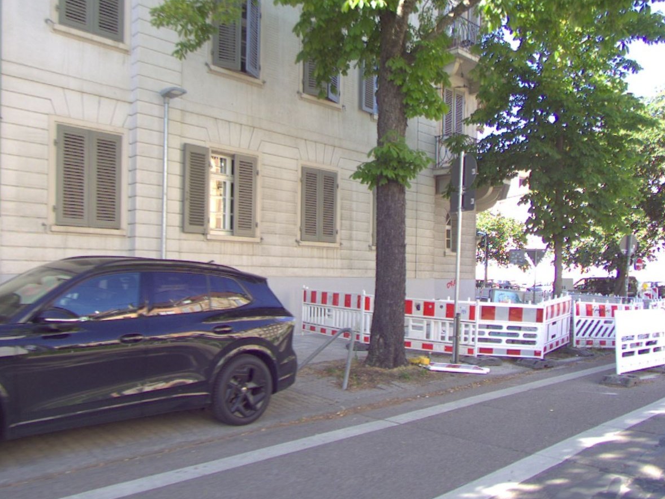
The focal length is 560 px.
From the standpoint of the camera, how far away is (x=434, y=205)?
16.8 meters

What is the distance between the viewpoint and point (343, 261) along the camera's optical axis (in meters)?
14.1

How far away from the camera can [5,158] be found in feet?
28.5

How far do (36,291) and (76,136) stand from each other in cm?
587

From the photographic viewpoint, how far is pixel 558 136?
13.5 metres

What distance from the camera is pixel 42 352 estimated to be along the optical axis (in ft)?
13.7

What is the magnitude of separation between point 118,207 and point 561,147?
933 cm

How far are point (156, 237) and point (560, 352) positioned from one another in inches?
336

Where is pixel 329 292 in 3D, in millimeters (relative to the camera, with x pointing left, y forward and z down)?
(78, 11749, 867)

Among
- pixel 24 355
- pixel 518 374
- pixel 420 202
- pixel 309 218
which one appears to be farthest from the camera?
pixel 420 202

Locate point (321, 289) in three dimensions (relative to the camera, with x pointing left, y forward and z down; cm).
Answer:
(28, 1338, 91)

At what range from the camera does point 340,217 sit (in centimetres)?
1399

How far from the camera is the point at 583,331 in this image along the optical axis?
14.5m

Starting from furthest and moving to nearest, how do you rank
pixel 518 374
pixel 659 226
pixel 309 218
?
1. pixel 659 226
2. pixel 309 218
3. pixel 518 374

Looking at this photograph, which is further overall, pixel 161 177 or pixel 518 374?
pixel 161 177

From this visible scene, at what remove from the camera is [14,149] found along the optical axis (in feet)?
28.8

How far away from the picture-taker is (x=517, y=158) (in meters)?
13.3

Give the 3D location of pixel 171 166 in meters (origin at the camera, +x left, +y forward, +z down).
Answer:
(3.10, 10.57, -1.53)

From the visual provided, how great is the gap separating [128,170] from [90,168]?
29.7 inches

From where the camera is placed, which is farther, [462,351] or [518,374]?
[462,351]

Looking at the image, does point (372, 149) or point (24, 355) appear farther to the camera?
point (372, 149)

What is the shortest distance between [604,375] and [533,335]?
16.9ft

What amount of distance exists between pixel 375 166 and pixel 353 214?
5735mm
